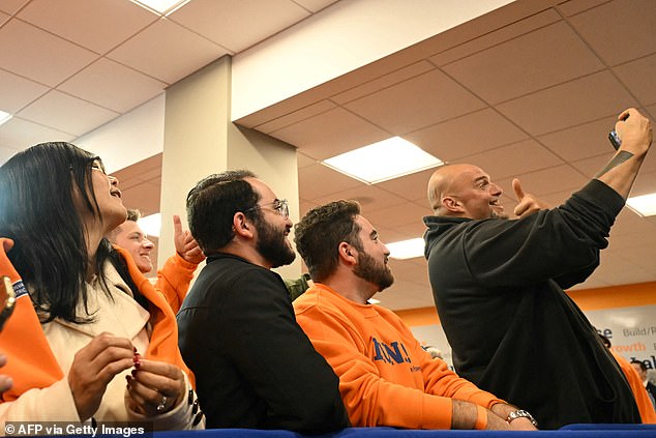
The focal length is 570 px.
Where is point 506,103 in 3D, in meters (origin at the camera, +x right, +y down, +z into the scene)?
(1.07, -0.70, 3.44)

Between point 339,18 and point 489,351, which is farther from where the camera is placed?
point 339,18

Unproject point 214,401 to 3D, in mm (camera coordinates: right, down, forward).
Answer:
(-221, 355, 1117)

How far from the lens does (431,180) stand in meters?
2.04

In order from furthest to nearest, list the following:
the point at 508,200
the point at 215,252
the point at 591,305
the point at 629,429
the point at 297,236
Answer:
the point at 591,305 > the point at 508,200 > the point at 297,236 > the point at 215,252 > the point at 629,429

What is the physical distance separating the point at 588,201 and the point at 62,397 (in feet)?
4.16

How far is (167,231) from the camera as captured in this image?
3535 mm

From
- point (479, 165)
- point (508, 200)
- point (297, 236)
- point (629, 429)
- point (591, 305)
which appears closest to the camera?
point (629, 429)

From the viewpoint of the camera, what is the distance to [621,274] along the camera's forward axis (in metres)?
8.13

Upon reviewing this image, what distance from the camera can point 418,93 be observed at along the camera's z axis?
3268mm

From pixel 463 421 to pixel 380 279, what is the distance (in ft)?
1.97

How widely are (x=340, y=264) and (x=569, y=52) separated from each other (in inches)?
76.3

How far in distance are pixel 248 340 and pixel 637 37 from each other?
104 inches

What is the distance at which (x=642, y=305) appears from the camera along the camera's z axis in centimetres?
870

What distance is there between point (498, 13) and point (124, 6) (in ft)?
6.00

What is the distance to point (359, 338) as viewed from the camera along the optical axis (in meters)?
1.47

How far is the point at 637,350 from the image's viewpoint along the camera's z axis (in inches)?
337

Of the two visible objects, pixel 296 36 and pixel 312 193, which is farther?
pixel 312 193

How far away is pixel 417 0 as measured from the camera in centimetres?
272

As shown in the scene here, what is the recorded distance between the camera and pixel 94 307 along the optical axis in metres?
1.08

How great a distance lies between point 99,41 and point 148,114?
0.76m

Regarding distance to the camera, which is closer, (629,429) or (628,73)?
(629,429)

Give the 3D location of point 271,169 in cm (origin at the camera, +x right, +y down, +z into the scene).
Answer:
(-36, -31, 362)
